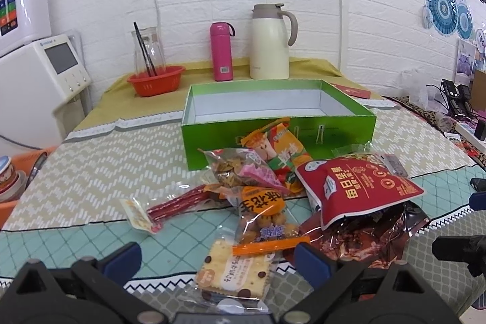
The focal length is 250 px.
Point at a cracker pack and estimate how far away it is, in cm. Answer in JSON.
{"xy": [234, 275], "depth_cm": 19.6}
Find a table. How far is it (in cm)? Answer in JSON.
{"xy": [83, 176], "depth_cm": 36.1}
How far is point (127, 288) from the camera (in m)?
0.20
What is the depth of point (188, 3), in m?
0.67
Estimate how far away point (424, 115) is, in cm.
71.5
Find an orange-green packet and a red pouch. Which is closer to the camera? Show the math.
Orange-green packet: at (279, 152), depth ≈ 29.9 cm
Red pouch: at (365, 192), depth ≈ 20.4 cm
Compare the depths: 20.4 < 29.9
Answer: red pouch
